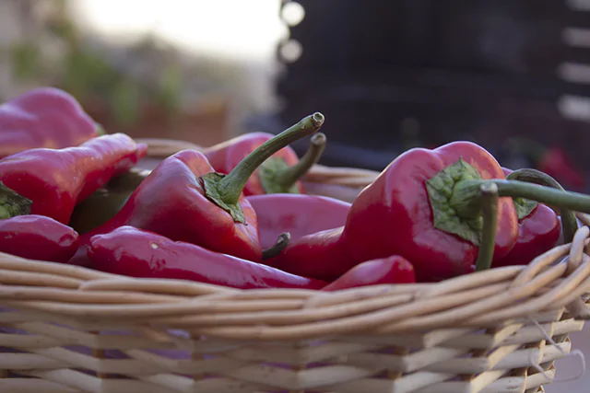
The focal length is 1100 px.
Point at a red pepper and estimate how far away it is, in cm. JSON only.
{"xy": [201, 200], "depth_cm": 55.8}
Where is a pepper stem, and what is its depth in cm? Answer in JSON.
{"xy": [250, 164], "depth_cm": 57.7}
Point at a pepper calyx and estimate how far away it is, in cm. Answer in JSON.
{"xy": [445, 206], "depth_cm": 52.4}
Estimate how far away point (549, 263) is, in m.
0.504
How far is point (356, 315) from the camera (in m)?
0.454
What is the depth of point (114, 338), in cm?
46.3
